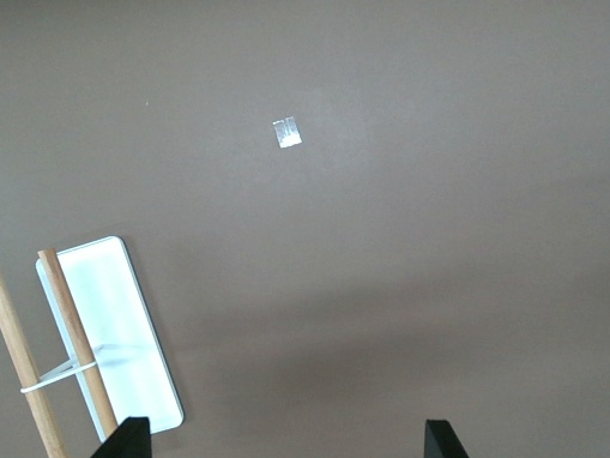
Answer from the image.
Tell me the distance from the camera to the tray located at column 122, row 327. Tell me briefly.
It's roughly 53.9 centimeters from the lens.
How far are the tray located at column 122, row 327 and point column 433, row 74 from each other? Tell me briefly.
Estimated: 45.4 centimeters.
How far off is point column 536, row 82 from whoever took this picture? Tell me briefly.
Depth: 51.0 centimeters.
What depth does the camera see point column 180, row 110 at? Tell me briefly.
Depth: 53.0 centimeters.
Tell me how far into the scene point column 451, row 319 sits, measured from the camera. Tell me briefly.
About 52.7 centimeters from the camera.
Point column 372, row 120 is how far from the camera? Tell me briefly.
Somewhere near 52.0 centimeters.
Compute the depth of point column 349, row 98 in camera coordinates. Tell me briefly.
Somewhere near 52.0 centimeters.
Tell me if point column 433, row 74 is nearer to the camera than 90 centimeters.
Yes.
